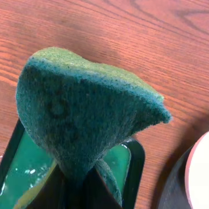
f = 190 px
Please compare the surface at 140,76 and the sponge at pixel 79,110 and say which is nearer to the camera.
the sponge at pixel 79,110

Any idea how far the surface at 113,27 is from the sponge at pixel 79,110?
approx. 351 millimetres

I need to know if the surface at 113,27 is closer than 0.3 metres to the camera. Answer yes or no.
no

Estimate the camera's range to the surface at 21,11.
approx. 346 millimetres

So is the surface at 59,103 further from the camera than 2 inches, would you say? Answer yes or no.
yes

